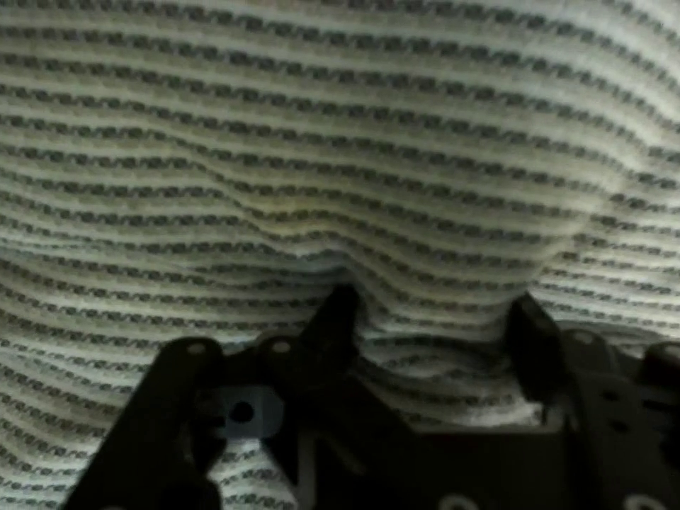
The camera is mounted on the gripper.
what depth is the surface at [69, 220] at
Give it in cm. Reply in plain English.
The surface at [69, 220] is at a depth of 13.4 centimeters.
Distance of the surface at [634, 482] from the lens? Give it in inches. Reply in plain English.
From the lens, the surface at [634, 482] is about 2.9 inches away.
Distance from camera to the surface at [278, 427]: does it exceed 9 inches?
No
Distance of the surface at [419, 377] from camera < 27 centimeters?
Yes
